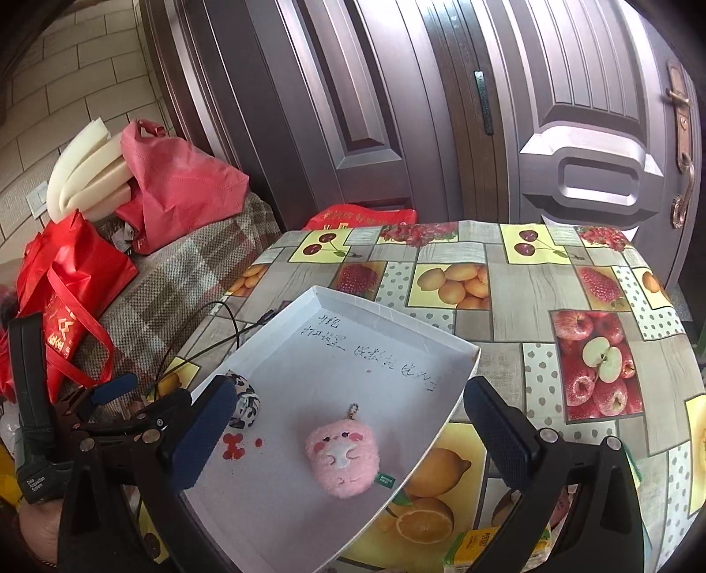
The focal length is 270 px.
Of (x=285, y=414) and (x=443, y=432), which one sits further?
(x=285, y=414)

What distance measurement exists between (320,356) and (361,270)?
0.18 m

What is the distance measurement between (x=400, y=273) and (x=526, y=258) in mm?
219

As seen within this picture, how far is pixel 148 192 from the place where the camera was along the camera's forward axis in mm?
413

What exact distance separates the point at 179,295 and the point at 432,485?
577 mm

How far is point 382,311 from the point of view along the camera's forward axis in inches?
13.00

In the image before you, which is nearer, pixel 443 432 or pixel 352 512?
pixel 352 512

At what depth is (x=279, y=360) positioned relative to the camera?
0.35 metres

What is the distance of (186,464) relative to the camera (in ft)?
0.20

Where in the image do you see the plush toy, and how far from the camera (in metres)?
(343,459), 0.194 metres

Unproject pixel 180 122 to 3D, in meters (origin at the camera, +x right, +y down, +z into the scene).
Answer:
(-0.521, -0.539, 0.582)

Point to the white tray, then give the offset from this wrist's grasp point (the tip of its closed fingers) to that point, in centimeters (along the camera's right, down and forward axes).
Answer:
(388, 318), offset (4.5, -1.3, 19.7)

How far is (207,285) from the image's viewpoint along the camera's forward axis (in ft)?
1.87

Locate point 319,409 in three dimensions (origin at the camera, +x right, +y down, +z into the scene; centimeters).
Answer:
(-3.3, 12.3, 28.2)

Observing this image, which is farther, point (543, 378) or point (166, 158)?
point (166, 158)

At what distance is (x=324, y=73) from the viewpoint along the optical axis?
56.7 centimetres

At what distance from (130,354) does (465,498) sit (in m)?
0.60

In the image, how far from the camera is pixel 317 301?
404mm

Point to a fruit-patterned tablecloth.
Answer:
(595, 287)

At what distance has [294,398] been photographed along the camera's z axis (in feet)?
0.98
